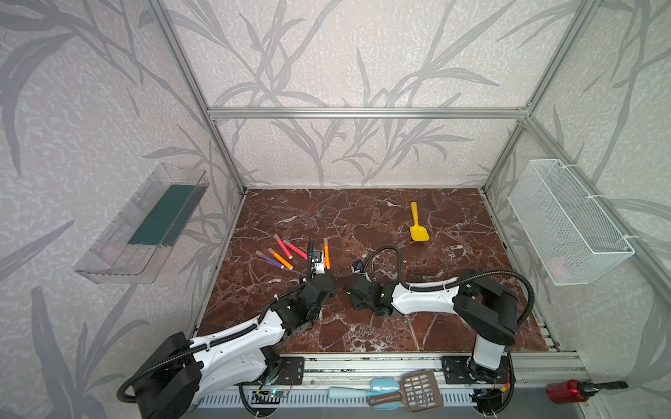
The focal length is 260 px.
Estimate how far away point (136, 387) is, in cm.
43.2
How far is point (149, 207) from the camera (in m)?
0.720
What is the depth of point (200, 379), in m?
0.419
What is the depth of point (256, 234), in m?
1.069
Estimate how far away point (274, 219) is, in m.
1.122
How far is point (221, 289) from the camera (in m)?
0.917
